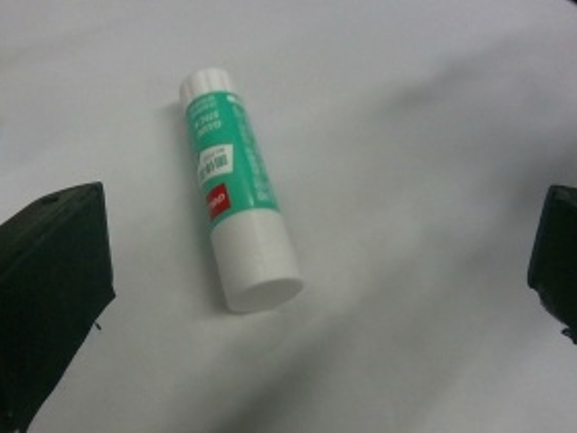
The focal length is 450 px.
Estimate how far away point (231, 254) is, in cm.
14.1
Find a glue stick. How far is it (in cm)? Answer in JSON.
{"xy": [258, 269], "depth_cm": 13.6}
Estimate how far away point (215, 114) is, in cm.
16.9
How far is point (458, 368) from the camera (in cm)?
15.7
